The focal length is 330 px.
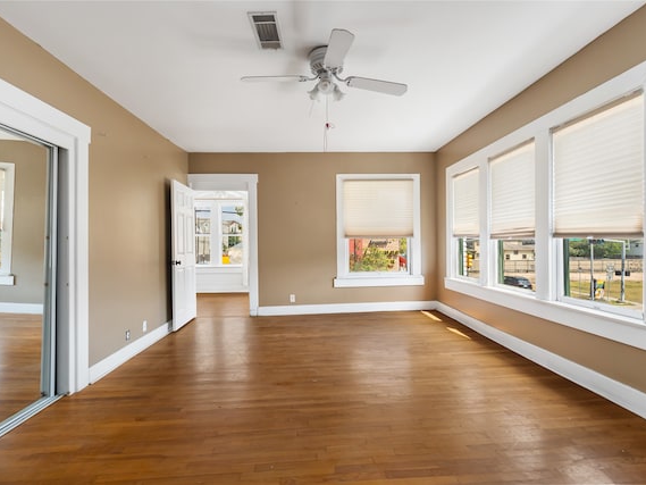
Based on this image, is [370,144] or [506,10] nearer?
[506,10]

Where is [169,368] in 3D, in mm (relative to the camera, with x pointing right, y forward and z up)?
(-1531, 3284, -1259)

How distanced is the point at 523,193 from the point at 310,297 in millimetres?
3429

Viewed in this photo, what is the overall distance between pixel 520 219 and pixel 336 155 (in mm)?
3032

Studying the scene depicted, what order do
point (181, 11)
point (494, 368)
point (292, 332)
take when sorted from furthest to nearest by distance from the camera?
point (292, 332) > point (494, 368) > point (181, 11)

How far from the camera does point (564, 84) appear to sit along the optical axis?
112 inches

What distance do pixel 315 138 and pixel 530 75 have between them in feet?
8.76

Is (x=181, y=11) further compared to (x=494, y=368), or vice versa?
(x=494, y=368)

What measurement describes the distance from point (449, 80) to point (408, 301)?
3.63 meters

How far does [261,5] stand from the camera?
209 cm

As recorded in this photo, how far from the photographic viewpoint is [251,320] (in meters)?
5.19

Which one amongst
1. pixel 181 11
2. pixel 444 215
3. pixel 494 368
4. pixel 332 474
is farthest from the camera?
pixel 444 215

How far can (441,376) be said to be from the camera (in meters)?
3.00

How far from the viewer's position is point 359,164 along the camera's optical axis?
559 cm

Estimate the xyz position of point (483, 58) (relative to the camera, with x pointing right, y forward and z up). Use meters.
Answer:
(1.33, 2.74, 1.53)

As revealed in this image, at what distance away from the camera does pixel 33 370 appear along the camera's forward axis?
2572mm

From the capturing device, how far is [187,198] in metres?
5.12

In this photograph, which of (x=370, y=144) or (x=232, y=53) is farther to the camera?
(x=370, y=144)

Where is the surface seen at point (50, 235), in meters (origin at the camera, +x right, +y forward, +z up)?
(-2.22, 2.68, 0.05)

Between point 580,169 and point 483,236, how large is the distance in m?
1.57

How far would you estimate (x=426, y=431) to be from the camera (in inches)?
85.1

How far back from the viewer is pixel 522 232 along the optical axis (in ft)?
11.5

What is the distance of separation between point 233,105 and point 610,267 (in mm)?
3798
